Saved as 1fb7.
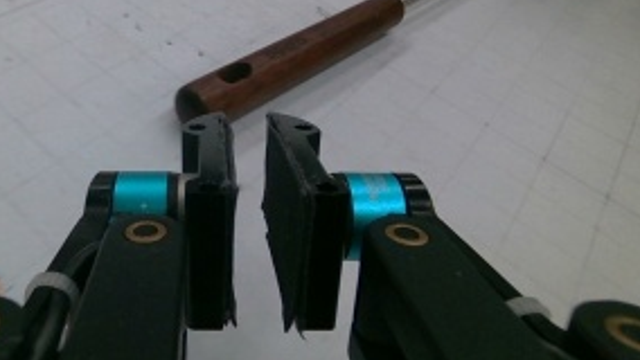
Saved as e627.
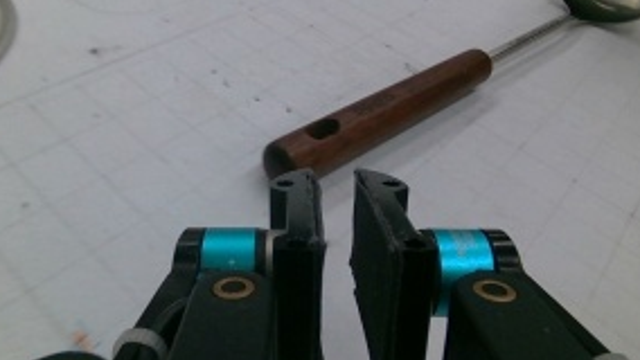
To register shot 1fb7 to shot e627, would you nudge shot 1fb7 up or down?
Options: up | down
down
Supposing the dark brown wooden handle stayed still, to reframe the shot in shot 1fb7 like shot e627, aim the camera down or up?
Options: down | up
up
